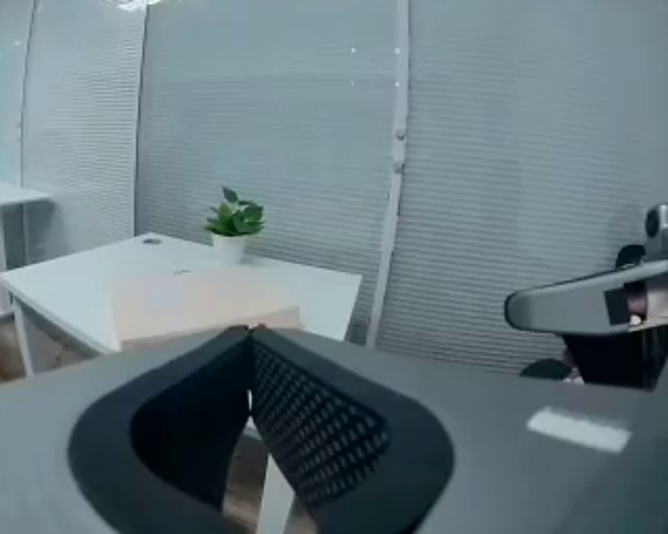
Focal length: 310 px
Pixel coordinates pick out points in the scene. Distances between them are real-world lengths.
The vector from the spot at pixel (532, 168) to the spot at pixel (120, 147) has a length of 1.651 metres.
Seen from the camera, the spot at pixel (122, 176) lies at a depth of 1.196 metres.
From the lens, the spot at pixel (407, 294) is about 1.157 metres away.
